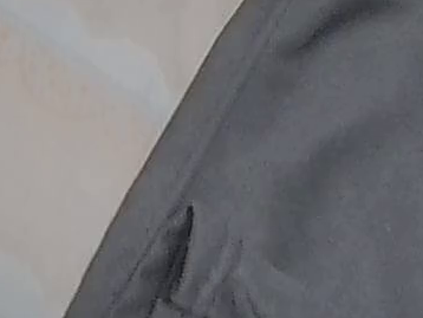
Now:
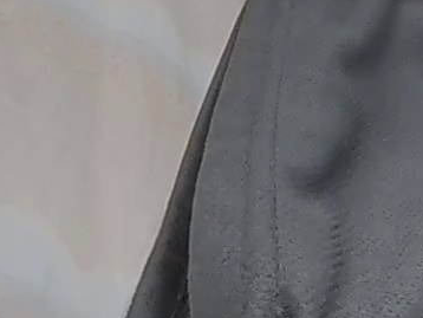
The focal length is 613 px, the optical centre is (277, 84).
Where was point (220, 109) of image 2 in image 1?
out of view
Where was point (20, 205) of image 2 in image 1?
[132, 39]
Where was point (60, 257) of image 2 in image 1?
[158, 77]
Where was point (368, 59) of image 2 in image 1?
out of view
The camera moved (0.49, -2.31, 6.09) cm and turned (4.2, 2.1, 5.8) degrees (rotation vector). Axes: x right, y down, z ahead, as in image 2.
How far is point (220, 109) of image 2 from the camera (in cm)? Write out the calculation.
Same point in image 1: out of view, so can't triangulate
Depth by eye ≈ 16.9 cm
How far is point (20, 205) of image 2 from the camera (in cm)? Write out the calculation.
Same point in image 1: (132, 39)
Lens distortion: too large to triangulate
Depth by eye ≈ 13.6 cm
